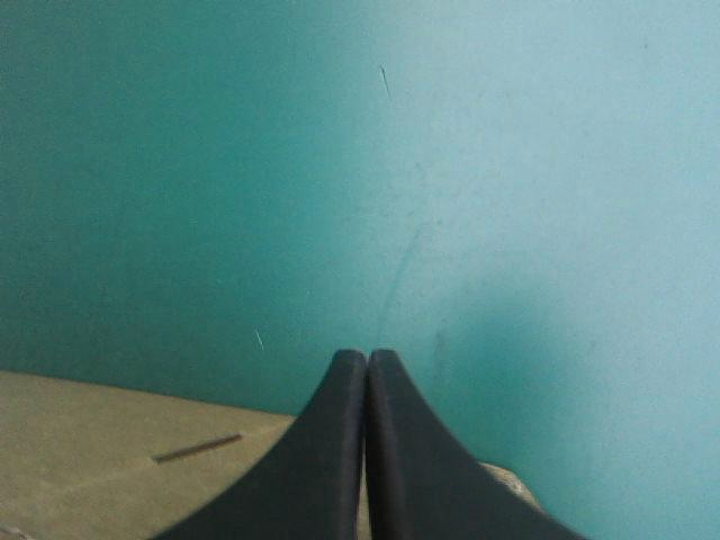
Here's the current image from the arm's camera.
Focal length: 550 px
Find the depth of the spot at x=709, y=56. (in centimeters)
24.8 centimeters
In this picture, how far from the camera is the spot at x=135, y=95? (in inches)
12.7 inches
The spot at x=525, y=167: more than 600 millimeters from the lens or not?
no
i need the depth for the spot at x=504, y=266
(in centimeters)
26.1 centimeters
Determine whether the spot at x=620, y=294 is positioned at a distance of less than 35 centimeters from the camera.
yes
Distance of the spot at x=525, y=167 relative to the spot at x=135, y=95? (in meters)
0.222 meters
